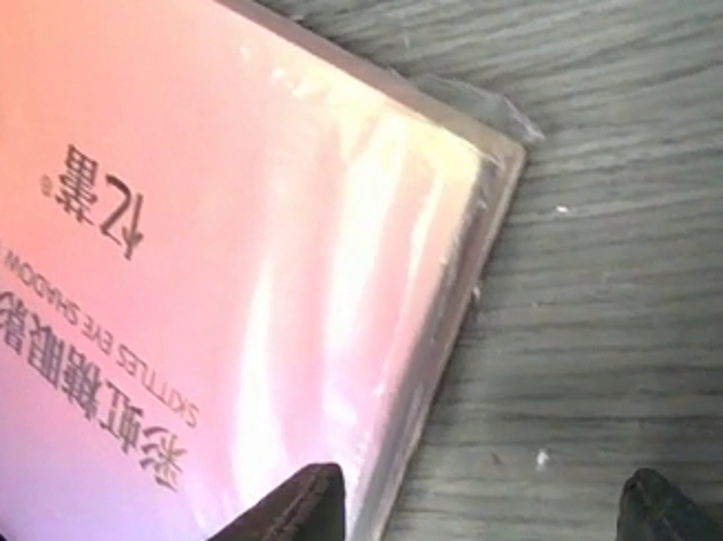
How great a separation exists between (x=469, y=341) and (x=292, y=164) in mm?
44

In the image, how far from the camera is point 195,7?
0.19 metres

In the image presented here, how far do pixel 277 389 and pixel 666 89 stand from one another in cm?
9.3

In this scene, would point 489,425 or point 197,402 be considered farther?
point 197,402

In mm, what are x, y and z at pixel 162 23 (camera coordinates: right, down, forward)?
(-36, -46, 192)

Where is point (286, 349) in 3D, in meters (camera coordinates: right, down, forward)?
(-0.014, 0.015, 0.184)

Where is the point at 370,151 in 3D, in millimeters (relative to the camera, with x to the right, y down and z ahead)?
(2, -19, 163)

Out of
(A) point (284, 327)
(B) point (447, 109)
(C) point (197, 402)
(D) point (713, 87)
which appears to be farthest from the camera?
(C) point (197, 402)

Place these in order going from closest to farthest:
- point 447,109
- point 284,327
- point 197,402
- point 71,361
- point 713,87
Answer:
point 713,87, point 447,109, point 284,327, point 197,402, point 71,361

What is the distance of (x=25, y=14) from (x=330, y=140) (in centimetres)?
8.8

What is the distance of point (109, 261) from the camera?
0.21m

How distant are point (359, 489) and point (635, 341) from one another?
2.39 inches

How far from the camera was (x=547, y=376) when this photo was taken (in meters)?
0.15

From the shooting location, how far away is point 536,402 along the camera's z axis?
0.15 m

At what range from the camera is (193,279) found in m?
0.20

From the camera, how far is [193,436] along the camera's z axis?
20.6 cm

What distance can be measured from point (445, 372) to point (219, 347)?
0.171 feet

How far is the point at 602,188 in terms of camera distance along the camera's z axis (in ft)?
0.47

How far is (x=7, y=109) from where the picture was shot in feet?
0.74

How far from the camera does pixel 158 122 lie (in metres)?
0.20

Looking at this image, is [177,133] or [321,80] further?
[177,133]

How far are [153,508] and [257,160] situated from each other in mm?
87

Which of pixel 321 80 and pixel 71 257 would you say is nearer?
pixel 321 80
